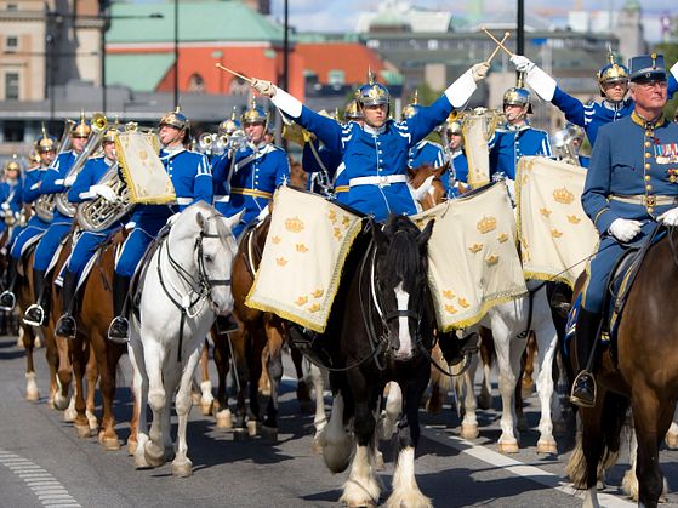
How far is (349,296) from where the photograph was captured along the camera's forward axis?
1234 centimetres

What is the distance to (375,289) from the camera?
11927mm

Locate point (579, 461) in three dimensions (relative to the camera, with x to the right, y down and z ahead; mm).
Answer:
(1499, 1295, 11404)

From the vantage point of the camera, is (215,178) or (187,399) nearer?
(187,399)

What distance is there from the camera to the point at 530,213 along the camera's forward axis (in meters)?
14.2

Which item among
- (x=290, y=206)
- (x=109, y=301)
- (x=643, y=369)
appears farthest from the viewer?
(x=109, y=301)

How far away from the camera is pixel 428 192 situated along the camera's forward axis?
16.9 m

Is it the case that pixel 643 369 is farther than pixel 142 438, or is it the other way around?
pixel 142 438

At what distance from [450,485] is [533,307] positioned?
9.61 ft

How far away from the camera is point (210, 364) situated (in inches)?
922

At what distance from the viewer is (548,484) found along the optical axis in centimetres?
1291

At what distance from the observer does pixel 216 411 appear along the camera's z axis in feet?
58.1

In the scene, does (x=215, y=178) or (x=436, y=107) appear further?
(x=215, y=178)

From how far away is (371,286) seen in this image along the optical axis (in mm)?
12006

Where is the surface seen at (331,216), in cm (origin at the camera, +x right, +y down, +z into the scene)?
(-5, -25, 1243)

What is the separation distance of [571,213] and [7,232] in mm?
16974

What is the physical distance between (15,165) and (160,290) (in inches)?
629

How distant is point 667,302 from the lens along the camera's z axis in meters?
10.0

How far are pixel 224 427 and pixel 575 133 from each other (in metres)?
4.75

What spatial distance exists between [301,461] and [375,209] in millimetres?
2466

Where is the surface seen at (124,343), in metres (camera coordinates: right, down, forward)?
(-1.86, 0.78, 15.92)

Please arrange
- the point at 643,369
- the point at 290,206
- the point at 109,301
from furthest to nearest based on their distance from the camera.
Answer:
the point at 109,301 → the point at 290,206 → the point at 643,369

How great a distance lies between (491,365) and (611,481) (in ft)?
20.4
